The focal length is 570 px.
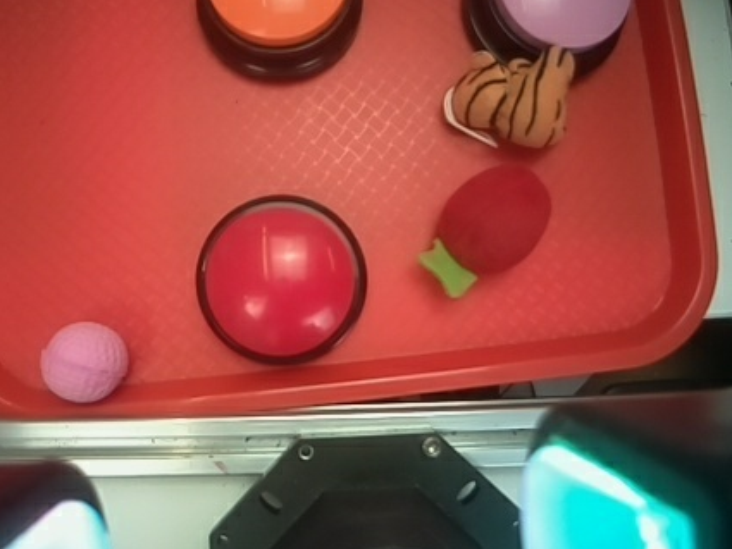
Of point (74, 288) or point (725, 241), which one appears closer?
point (74, 288)

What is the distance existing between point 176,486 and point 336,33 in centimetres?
28.2

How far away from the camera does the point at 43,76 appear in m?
0.339

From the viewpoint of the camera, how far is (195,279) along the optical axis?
1.102 feet

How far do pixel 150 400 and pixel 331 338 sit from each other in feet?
0.369

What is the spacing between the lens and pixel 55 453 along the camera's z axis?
0.319 metres

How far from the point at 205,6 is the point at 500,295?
24.6 centimetres

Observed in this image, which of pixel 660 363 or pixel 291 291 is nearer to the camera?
pixel 291 291

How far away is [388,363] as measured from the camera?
34.4cm

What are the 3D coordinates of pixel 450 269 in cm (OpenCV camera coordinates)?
(4.9, -0.3, 33.3)

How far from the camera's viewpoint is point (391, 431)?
329 mm

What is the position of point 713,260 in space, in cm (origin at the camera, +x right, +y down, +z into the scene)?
(22.8, -0.9, 37.7)

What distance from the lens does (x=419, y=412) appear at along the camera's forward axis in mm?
337

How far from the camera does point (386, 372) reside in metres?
0.337

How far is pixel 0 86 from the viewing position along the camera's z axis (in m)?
0.336

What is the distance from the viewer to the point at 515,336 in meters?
0.363

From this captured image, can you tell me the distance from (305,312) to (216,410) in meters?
0.085

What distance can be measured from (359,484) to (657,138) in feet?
0.970

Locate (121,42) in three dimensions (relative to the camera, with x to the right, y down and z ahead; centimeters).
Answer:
(-15.2, -14.6, 34.3)

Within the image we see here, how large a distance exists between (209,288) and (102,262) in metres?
0.082
